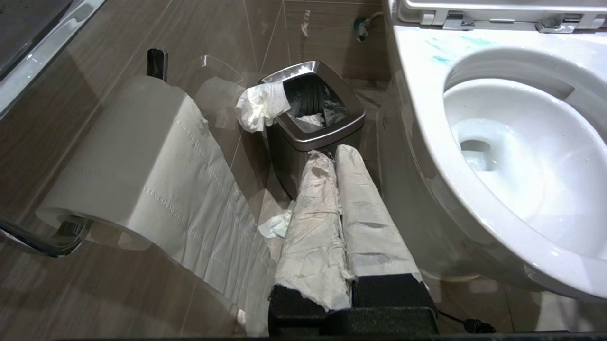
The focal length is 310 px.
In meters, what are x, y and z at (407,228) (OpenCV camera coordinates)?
(0.252, 0.133, 0.752)

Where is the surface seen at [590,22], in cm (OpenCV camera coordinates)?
(50.3, -26.5, 53.9)

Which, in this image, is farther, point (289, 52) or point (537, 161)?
point (289, 52)

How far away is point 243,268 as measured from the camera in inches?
14.45

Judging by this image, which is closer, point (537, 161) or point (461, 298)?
point (537, 161)

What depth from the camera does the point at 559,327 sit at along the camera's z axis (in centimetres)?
69.1

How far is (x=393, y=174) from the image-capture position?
810mm

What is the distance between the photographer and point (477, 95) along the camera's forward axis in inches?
23.73

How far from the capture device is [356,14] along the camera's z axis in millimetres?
958

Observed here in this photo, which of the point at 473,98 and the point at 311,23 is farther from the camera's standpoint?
the point at 311,23

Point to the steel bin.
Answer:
(313, 122)

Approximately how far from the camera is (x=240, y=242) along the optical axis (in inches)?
13.74

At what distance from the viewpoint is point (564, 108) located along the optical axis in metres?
0.549

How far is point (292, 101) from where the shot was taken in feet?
2.501

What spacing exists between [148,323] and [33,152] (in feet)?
0.768

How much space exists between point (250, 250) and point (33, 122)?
0.252m

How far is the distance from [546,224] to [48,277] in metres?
0.638

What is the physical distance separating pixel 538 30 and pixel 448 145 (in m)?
0.343
